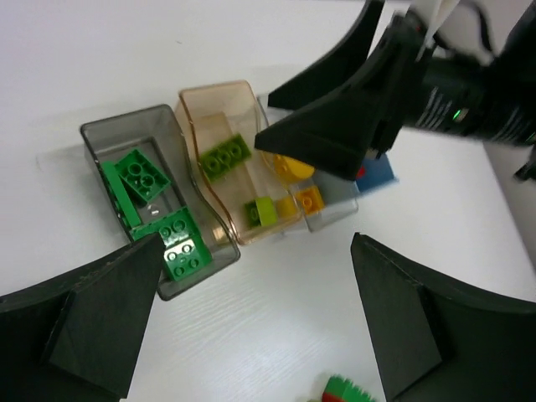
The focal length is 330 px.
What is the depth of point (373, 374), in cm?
42.8
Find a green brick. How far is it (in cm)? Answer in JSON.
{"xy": [144, 180], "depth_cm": 32.4}
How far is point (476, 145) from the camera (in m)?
0.672
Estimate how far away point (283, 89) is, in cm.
29.7
